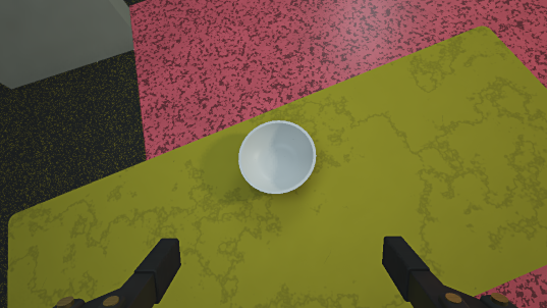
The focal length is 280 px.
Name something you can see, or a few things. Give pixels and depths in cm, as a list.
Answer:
- bowl [277, 157]: 33.2 cm

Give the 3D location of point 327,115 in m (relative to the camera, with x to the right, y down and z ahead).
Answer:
(0.068, -0.048, 0.347)

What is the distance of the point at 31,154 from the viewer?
130.1 cm

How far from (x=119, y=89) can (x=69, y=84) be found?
0.945 feet

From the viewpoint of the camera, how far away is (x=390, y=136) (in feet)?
1.069

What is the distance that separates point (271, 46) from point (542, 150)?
34.8 cm

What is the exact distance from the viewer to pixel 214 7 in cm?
44.4

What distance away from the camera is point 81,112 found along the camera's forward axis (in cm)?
134.8

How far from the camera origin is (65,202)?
1.162 ft

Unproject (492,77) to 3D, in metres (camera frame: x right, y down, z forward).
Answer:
(0.268, -0.094, 0.335)

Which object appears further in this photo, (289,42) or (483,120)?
(289,42)

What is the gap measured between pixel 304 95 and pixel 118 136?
3.838 ft

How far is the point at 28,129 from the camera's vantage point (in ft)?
4.454

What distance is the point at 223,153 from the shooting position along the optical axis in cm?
34.8

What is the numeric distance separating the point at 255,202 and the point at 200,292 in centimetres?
10.9

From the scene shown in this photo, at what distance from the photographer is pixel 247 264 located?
29.7cm
